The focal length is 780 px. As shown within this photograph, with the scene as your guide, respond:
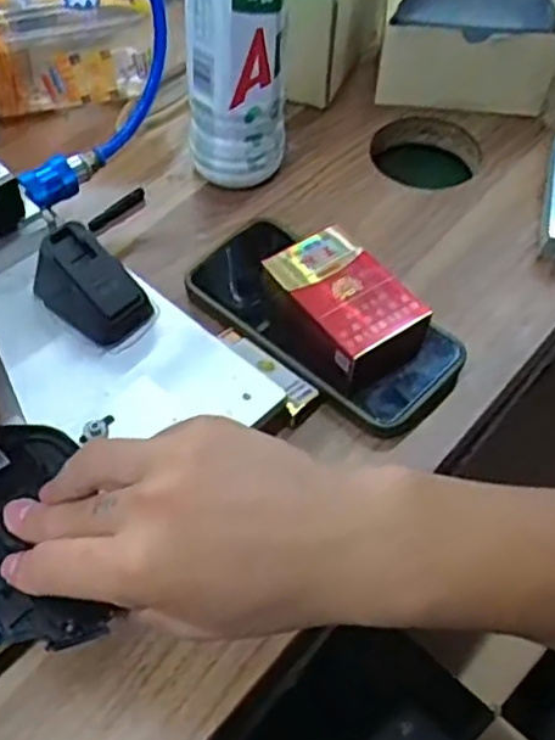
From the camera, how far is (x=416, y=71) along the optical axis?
586 mm

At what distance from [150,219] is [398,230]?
169mm

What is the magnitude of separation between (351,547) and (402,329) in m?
0.184

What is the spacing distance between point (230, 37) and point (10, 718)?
15.05 inches

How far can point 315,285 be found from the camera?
45.4cm

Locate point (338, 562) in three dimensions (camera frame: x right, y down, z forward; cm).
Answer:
(2.1, 6.8, 27.3)

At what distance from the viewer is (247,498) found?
270 mm

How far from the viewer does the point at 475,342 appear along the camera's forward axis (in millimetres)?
482

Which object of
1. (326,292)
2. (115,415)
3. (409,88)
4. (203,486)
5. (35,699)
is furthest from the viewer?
(409,88)

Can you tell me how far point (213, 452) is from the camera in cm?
27.7

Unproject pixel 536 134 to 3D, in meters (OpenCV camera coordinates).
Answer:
(0.184, -0.168, 0.595)

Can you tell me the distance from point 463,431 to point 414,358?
0.162 feet

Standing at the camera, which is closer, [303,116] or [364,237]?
[364,237]

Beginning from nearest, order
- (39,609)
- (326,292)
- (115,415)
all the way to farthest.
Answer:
(39,609), (115,415), (326,292)

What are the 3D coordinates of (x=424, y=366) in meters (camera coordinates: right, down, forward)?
(0.080, -0.001, 0.444)

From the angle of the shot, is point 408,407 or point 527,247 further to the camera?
point 527,247

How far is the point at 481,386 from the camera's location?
1.510 ft

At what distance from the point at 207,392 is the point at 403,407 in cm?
11.0

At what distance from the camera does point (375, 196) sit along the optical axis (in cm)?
55.3

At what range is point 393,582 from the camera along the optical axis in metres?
0.279

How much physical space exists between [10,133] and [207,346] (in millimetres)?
284

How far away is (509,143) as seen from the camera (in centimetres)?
59.2
